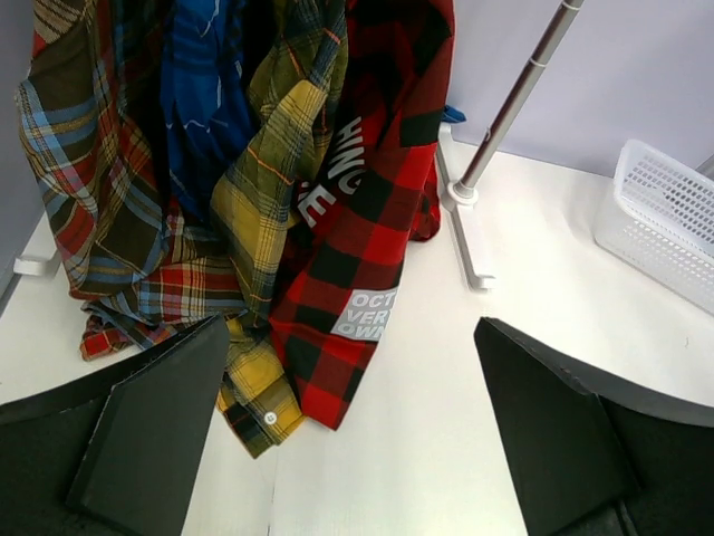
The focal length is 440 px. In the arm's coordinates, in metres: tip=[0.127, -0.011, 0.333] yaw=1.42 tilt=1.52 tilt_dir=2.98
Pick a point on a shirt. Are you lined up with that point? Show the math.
Shirt: pixel (204, 105)
Going straight down, the gripper lands at: (260, 499)
Error right in the image ~ -0.092 m
Error up in the image ~ 0.196 m
Image right, in the arm's axes = (cos(yaw), sin(yaw)) = (cos(1.42), sin(1.42)) = (0.150, 0.989)
Image up, in the arm's axes = (-sin(yaw), cos(yaw)) = (-0.989, 0.150)
Move = error right * image right + error up * image up = -0.092 * (0.150, 0.989) + 0.196 * (-0.989, 0.150) = (-0.208, -0.062) m
New position = tip + move = (0.127, -0.011) + (-0.208, -0.062) = (-0.081, -0.073) m
Length of the move = sqrt((-0.208)**2 + (-0.062)**2) = 0.217 m
Lined up (within 0.02 m)? 0.217 >= 0.02, so no
